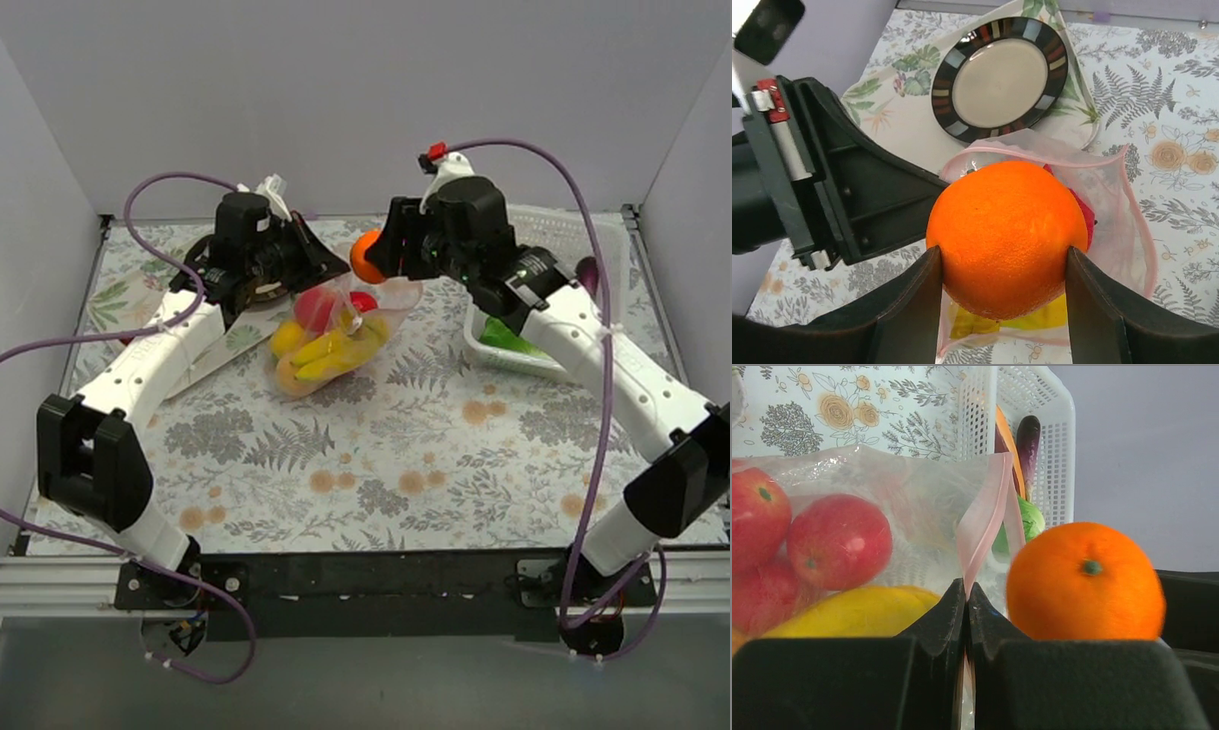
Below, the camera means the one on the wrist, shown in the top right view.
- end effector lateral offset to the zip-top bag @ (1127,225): right: 14.6 centimeters
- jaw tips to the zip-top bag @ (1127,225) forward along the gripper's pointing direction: 17.8 centimeters
